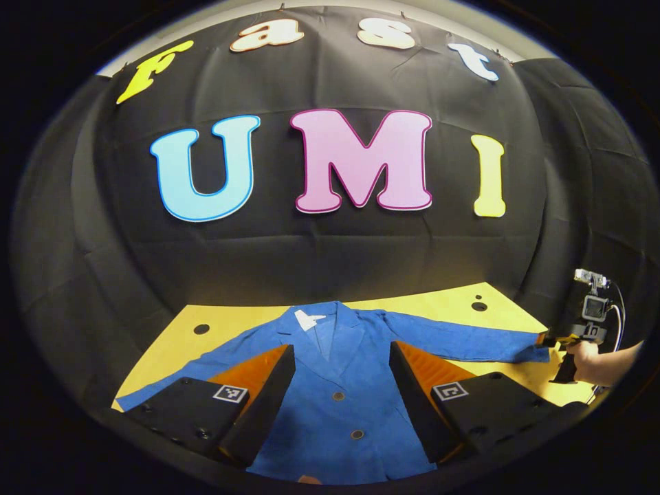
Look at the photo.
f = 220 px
<question>Relative to the camera, is the point at [287, 291] nearer than the jacket @ [339, 385]? (Y/N)</question>
<answer>N</answer>
<question>Checking: how far is the point at [370, 282] from my camera right now?</question>
<answer>58.9 centimeters</answer>
<question>For this image, determine the depth of the point at [239, 167].</question>
<answer>47.2 centimeters</answer>
<question>Work out whether the point at [423, 278] or the point at [302, 216] is the more distant one.</question>
<answer>the point at [423, 278]</answer>
